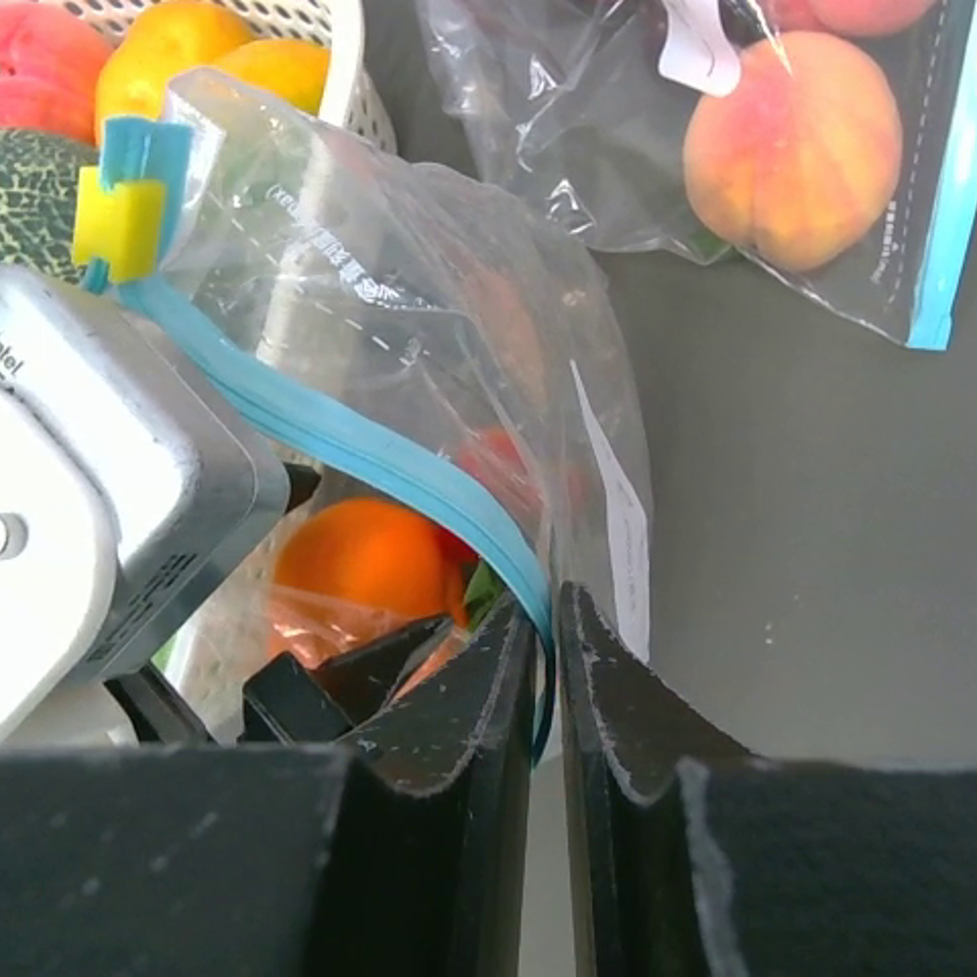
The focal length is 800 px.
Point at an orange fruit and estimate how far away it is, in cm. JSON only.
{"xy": [361, 568], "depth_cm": 26.2}
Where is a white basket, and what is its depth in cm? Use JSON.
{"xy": [353, 106], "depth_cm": 28.4}
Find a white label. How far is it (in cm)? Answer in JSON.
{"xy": [697, 60], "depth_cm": 26.0}
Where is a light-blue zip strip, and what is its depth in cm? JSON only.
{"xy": [937, 324], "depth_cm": 28.7}
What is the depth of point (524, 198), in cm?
32.0
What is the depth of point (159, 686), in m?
0.141
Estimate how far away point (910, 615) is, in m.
0.285
